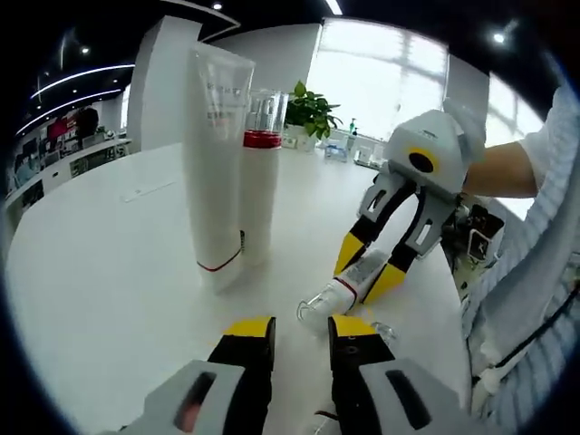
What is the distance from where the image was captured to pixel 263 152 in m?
0.136

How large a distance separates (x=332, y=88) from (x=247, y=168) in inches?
97.10

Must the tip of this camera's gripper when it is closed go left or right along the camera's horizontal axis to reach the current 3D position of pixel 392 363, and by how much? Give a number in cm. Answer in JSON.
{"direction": "right", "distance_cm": 4.0}

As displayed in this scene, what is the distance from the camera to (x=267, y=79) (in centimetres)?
201.1

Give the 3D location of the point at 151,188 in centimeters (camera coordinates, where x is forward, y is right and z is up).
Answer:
(30.5, -30.3, 8.3)

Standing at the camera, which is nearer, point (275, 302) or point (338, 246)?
point (275, 302)

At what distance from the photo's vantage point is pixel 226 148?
10.4cm

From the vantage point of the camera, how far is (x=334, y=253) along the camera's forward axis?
0.235 meters

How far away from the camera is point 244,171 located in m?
0.141

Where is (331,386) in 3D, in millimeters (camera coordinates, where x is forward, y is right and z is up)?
(98, 23, -109)

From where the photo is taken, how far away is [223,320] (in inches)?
5.18

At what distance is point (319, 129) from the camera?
91.6 centimetres

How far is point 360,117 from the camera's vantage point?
1950mm

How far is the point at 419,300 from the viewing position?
0.181 m

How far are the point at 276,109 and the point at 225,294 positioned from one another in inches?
6.40

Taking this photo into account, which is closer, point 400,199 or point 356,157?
point 400,199

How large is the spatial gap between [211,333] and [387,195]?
196 millimetres

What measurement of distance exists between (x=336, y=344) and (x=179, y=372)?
0.070 metres

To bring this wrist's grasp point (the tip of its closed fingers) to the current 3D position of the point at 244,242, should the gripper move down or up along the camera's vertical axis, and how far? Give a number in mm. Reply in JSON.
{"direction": "up", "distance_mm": 38}

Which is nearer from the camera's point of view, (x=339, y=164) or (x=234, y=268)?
(x=234, y=268)

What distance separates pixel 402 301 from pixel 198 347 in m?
0.201

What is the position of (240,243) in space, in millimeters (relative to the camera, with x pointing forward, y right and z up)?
(166, -52, -13)

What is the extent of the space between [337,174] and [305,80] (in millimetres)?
2142

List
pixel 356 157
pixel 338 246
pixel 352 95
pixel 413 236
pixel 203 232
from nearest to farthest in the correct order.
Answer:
pixel 203 232 < pixel 413 236 < pixel 338 246 < pixel 356 157 < pixel 352 95

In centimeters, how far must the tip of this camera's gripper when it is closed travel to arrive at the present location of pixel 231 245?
6.5

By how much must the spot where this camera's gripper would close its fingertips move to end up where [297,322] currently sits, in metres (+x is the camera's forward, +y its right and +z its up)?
(0.020, 0.002, -0.026)

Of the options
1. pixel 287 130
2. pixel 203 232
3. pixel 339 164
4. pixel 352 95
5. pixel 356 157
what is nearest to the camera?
pixel 203 232
